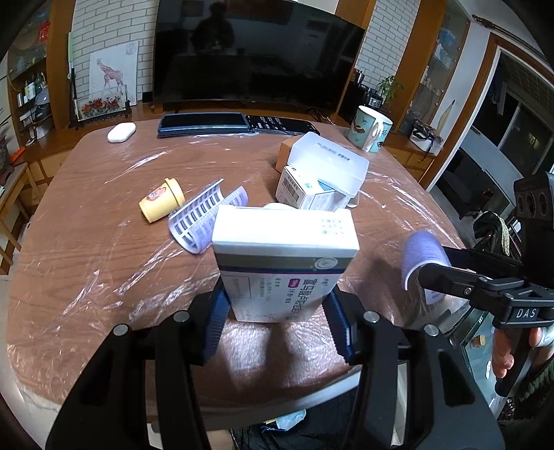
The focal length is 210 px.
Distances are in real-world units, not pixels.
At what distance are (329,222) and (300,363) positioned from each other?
125mm

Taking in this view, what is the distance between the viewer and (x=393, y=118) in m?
1.65

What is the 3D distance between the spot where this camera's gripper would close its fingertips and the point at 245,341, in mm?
56

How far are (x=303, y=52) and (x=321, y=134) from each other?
38.97 inches

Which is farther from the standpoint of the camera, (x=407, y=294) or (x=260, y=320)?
(x=407, y=294)

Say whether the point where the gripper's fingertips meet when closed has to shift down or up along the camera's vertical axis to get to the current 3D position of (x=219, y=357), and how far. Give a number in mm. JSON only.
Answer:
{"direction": "down", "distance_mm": 59}

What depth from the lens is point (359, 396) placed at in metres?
0.04

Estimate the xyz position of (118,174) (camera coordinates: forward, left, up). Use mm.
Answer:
(220, 207, 68)

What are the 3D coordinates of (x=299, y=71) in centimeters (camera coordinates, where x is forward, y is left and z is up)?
(103.9, -14.8, 93.5)

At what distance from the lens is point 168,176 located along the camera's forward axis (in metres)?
0.23

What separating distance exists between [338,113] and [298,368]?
5.825 feet

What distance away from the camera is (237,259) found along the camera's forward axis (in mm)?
69

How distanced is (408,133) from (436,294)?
7.638ft

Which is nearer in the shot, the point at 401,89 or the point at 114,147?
the point at 114,147

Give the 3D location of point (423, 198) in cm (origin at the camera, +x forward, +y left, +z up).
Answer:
(34.5, -29.3, 5.3)

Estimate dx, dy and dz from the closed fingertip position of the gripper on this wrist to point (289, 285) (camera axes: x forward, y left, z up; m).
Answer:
(-0.047, -0.006, 0.011)

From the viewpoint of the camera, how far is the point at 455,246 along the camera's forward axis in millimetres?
276

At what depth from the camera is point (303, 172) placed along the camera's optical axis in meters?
0.21

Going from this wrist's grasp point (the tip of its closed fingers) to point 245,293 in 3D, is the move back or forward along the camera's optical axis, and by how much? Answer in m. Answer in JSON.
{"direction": "back", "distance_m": 0.039}

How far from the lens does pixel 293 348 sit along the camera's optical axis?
14.3 centimetres

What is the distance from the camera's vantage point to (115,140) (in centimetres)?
26.0

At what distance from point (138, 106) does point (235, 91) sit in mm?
717

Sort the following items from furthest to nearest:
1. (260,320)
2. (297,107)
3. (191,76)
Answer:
(297,107) > (191,76) > (260,320)

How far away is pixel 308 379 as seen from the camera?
12.8 cm

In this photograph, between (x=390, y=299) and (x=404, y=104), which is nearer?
(x=390, y=299)

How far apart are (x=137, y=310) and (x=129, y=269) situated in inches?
1.53

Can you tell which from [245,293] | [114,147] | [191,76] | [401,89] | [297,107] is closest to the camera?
[245,293]
